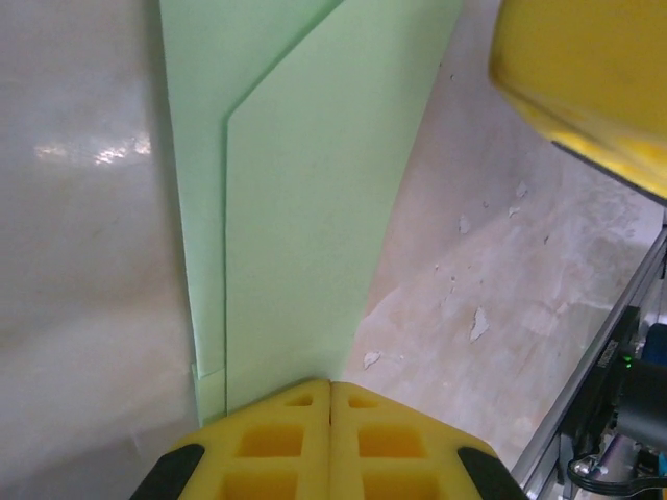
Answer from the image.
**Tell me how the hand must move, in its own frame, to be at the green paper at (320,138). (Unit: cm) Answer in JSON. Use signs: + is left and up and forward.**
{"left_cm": 0.2, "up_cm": 5.7, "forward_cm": 1.1}

